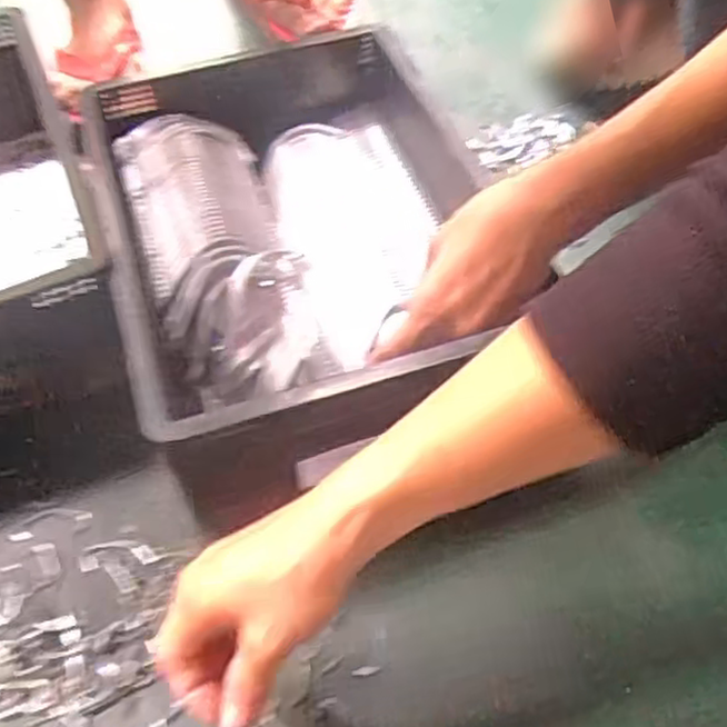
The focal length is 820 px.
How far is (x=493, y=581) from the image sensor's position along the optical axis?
48.6 cm

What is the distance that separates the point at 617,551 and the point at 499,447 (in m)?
0.211

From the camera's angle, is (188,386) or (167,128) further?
(167,128)

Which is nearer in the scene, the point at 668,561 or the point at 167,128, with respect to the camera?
the point at 668,561

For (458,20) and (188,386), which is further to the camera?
(458,20)

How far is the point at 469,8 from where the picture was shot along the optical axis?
0.858 meters

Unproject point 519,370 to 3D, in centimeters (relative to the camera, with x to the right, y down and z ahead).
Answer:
(6.2, 0.3, 32.6)

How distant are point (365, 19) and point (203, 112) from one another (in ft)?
0.912

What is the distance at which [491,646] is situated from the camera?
466 mm

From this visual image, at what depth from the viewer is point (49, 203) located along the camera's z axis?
652 mm

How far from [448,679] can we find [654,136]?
1.022 feet

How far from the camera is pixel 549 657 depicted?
46.2cm

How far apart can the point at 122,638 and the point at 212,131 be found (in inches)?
14.29

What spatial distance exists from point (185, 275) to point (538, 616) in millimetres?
300

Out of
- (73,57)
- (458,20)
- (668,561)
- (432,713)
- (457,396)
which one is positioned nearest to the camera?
(457,396)

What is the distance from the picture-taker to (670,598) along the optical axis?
480 millimetres

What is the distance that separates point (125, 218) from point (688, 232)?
1.172 ft

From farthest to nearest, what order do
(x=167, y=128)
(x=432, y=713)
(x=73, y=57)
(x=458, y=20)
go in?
(x=458, y=20) → (x=73, y=57) → (x=167, y=128) → (x=432, y=713)

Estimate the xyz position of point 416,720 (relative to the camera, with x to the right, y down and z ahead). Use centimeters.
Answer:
(2.8, 18.8, 43.9)

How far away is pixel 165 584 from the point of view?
48.8 centimetres

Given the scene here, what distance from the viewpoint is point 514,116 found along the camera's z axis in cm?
74.3

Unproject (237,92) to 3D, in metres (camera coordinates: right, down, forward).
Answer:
(-0.098, -0.210, 0.623)

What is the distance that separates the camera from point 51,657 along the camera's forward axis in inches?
18.01
